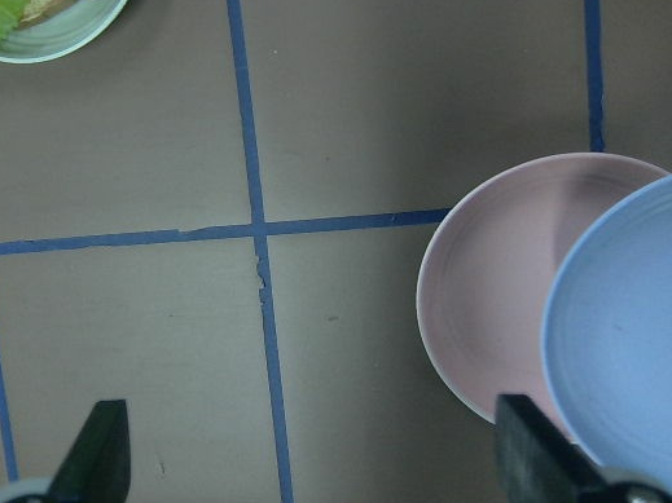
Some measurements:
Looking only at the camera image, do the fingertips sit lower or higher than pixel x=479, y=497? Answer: Higher.
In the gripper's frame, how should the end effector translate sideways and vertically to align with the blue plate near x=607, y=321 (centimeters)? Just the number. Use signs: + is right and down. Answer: (20.2, 4.6)
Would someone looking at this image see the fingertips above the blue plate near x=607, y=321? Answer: No.
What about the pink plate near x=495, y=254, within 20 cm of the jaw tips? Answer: No.
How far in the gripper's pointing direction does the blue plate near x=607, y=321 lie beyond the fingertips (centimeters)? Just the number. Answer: 21.2
